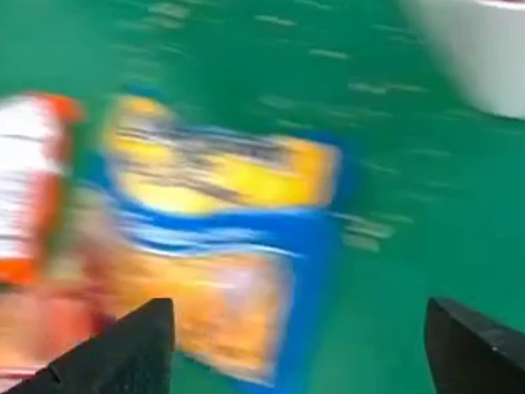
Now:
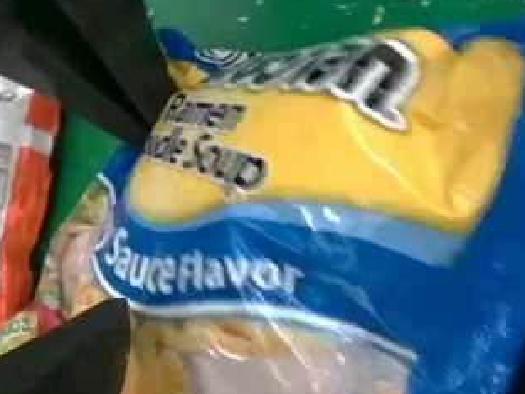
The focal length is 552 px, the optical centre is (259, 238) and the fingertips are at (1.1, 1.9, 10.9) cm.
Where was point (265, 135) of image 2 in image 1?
[236, 179]
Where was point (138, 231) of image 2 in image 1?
[166, 218]
